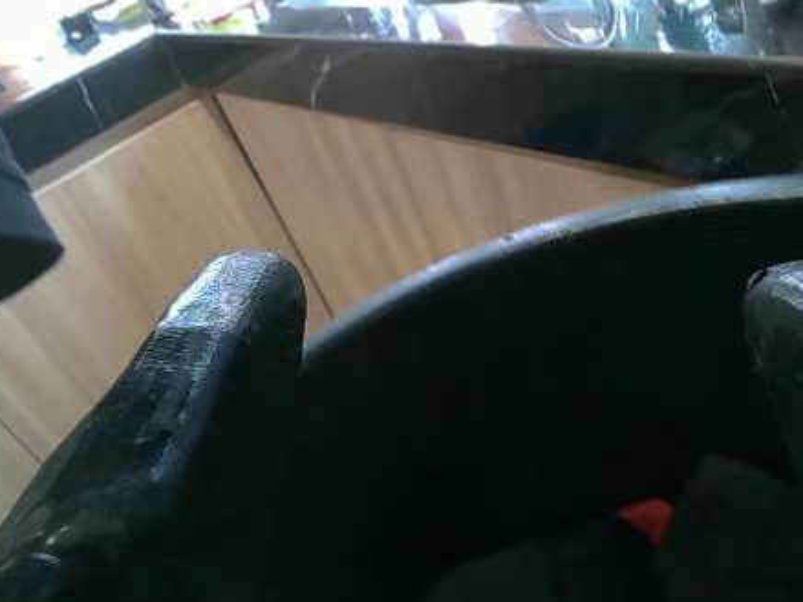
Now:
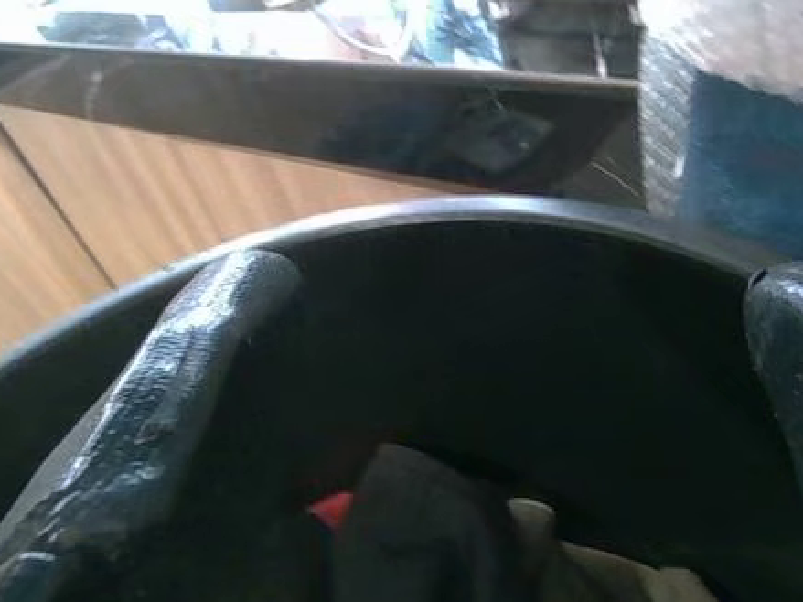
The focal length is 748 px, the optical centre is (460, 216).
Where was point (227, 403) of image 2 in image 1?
on the gripper
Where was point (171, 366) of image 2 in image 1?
on the gripper
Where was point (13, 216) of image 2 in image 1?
[230, 200]
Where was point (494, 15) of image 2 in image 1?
[762, 0]
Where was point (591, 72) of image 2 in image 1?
out of view
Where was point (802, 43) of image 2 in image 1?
out of view
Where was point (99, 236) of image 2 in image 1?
[303, 224]
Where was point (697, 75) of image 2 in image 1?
out of view
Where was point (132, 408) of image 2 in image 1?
on the gripper
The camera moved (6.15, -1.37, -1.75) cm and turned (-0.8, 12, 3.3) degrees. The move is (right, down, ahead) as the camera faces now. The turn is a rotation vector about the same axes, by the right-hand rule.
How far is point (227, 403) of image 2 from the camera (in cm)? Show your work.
Match in image 1: it moves with the camera, so can't triangulate
Estimated depth: about 7.0 cm
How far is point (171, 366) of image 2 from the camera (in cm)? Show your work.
Match in image 1: it moves with the camera, so can't triangulate
Estimated depth: about 6.9 cm
